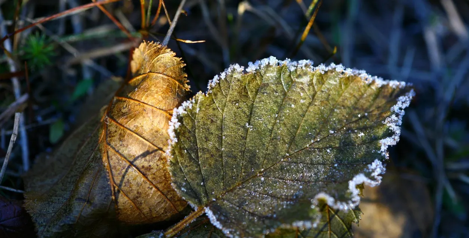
1. Set the gripper width for the small green sprout at 38,51: how wide is it?
1.2 centimeters
2. What's the z-distance of the small green sprout at 38,51 from the camera?
12.8 centimeters
